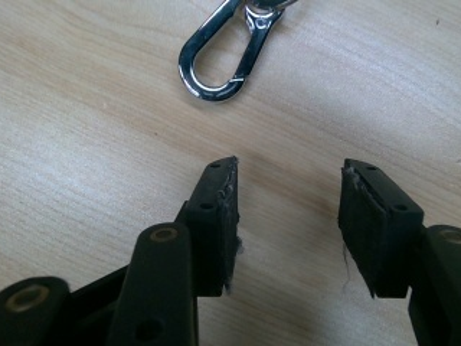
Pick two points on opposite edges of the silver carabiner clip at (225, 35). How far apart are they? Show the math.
Actual size ~ 2.0 cm
Edges: (205, 22), (256, 55)
Apparent size = sqrt((256 - 205)**2 + (55 - 22)**2) = 61 px
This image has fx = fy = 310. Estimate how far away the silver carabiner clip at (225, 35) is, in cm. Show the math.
Depth = focal length * actual size / apparent size = 310 * 2.0 / 61 = 10.2 cm
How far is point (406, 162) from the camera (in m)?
0.115
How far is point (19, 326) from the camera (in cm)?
4.7
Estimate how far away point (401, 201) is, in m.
0.072
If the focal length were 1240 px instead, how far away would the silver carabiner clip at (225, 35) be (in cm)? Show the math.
Depth = focal length * actual size / apparent size = 1240 * 2.0 / 61 = 40.7 cm
